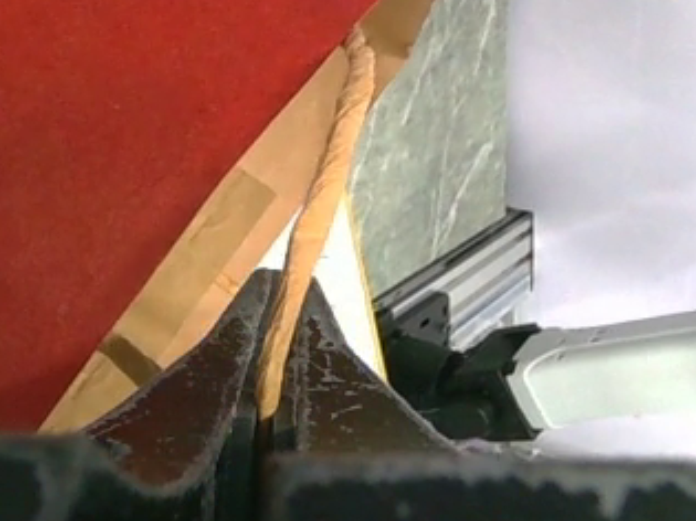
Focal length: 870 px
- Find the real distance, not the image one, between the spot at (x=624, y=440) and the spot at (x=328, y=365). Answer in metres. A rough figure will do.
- 0.98m
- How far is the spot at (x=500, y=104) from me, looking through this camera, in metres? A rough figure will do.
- 0.85m
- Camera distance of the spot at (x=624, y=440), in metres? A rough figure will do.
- 1.01m
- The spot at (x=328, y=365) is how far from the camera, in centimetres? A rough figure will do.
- 10cm
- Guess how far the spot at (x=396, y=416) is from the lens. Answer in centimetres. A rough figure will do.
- 9cm
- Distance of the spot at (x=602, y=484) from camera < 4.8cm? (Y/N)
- Y
